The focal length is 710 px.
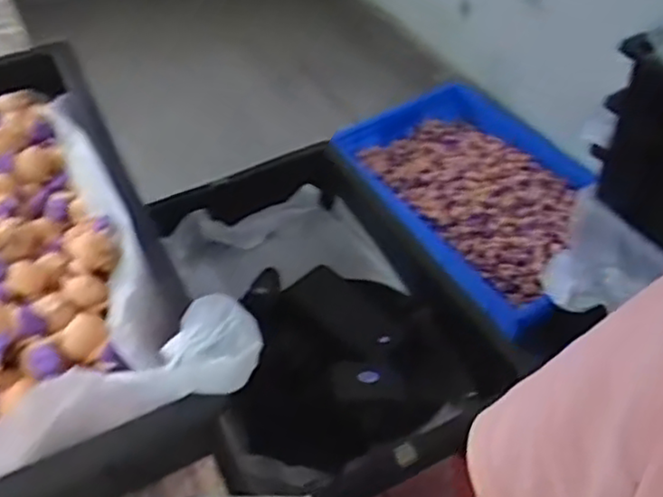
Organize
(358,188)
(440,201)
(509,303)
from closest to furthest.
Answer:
(358,188)
(509,303)
(440,201)

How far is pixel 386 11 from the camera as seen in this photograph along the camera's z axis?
1768 millimetres

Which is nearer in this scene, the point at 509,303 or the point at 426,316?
the point at 426,316

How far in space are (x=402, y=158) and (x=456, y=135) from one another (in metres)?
0.134

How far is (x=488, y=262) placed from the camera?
1.370 metres

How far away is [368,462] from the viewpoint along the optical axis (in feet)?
2.162

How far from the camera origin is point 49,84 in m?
0.697

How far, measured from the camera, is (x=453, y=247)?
4.602 ft

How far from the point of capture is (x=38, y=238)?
53.0 cm

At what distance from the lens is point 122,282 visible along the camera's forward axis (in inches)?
19.03

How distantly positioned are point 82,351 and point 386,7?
1488 mm

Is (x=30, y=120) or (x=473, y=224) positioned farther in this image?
(x=473, y=224)

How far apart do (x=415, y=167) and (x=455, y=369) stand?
908 mm

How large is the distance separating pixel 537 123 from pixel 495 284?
116.3cm

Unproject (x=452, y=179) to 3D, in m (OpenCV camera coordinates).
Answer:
(0.260, -0.148, 1.522)

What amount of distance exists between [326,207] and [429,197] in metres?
0.611

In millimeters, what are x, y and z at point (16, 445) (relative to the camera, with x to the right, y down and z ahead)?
(-170, 106, 384)

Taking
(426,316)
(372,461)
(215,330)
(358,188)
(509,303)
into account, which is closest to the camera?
(215,330)

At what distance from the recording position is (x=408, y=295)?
834mm

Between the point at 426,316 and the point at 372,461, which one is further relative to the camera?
the point at 426,316

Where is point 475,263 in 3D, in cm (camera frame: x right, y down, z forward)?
(27.7, 2.9, 136.6)

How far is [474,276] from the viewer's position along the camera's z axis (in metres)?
1.330

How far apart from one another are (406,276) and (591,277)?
0.365 meters
